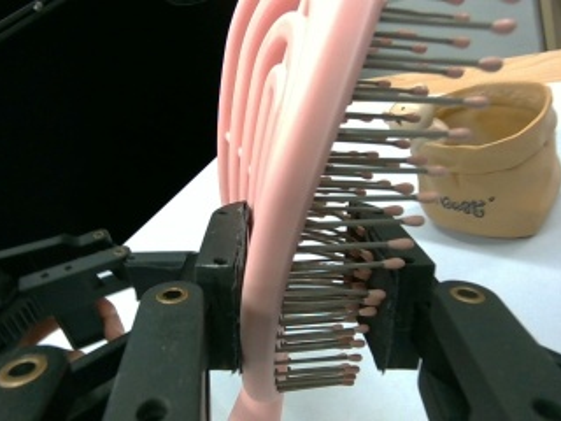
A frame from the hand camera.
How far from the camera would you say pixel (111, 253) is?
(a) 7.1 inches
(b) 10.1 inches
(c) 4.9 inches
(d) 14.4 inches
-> (a) 7.1 inches
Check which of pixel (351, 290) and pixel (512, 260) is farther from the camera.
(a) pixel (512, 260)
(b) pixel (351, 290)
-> (a) pixel (512, 260)
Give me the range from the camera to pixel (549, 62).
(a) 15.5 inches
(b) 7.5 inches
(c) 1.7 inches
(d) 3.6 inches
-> (a) 15.5 inches
